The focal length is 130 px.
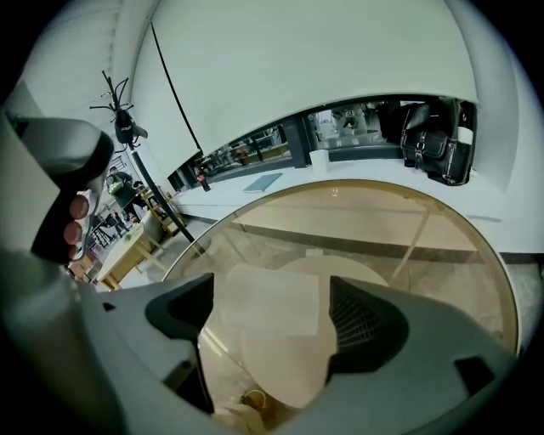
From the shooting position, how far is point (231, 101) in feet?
1.88

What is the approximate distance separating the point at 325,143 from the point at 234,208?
2.439 ft

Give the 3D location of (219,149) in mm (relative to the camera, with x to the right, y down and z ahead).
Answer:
(-385, -500, 876)

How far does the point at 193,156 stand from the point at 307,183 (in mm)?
1567

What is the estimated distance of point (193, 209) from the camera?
4.647 feet

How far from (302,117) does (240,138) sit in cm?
42.8

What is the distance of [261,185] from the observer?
0.67 metres

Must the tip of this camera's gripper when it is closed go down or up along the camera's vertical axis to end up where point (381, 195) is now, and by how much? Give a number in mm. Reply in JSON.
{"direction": "up", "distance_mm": 97}

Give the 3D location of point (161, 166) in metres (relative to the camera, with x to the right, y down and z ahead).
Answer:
(-1.929, -0.848, 1.781)

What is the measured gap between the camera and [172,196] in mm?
2081

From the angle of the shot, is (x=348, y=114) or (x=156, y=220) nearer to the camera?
(x=348, y=114)

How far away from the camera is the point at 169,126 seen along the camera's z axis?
98.8 centimetres

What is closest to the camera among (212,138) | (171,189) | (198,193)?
(212,138)

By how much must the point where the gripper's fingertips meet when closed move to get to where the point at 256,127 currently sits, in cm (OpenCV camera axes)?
(-7.0, -53.4, 51.3)

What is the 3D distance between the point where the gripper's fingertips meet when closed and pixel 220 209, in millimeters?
963

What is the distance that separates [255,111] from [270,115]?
0.309 feet

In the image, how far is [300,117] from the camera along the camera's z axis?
59.5cm

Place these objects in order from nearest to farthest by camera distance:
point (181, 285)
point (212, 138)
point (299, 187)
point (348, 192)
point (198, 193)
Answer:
point (181, 285)
point (348, 192)
point (299, 187)
point (212, 138)
point (198, 193)

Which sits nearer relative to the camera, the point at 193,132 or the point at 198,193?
the point at 193,132

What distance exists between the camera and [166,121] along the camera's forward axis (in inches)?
37.88

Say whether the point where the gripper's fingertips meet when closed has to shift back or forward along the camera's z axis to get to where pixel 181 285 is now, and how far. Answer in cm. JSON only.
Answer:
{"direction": "back", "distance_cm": 5.4}

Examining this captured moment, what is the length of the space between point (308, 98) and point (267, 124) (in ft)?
0.82

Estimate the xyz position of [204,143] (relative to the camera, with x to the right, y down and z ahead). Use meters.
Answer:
(-0.539, -0.587, 0.901)

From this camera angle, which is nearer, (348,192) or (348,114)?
(348,192)

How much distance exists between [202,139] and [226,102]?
41.6 cm

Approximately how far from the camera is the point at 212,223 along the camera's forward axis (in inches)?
52.06

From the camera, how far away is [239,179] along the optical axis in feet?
3.27
